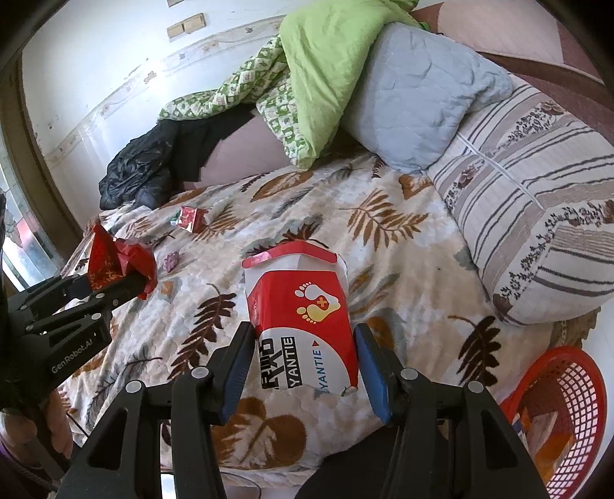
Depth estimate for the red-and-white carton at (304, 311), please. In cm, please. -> Approximately 11.5 cm
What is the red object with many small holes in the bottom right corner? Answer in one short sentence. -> It is a red plastic basket.
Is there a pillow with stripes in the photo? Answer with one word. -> Yes
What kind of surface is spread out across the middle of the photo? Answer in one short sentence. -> It is a bed covered with a leaf-patterned cloth.
